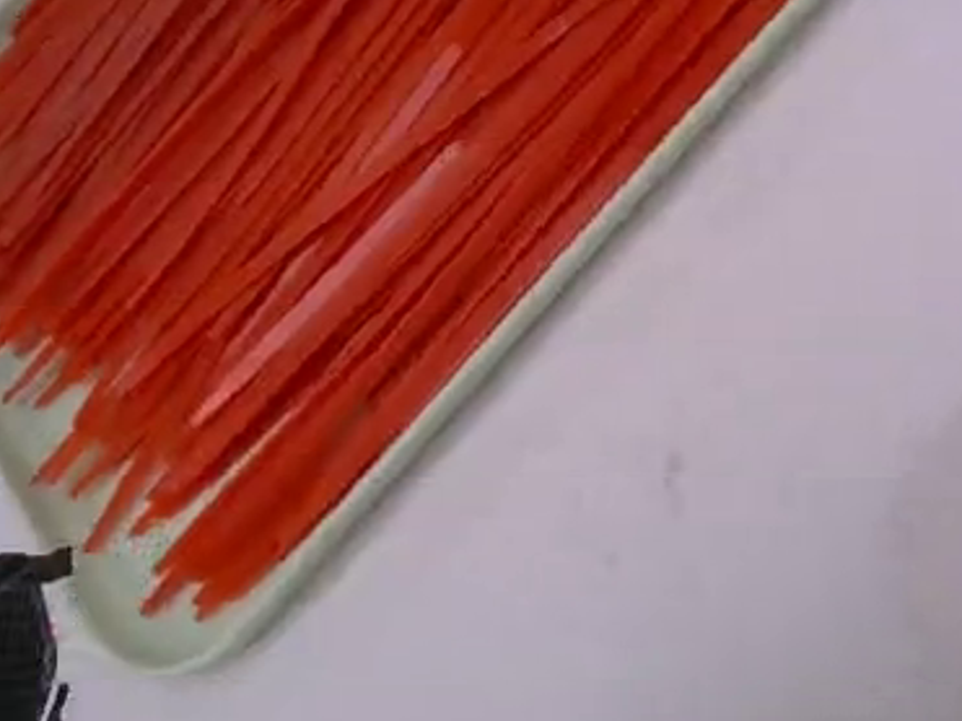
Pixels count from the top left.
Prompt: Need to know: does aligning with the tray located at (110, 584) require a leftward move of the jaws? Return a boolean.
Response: True

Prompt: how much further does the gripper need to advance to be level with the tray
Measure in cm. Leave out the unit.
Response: 13.8

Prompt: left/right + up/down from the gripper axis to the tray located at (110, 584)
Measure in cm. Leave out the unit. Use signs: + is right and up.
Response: (-11.9, -13.6)

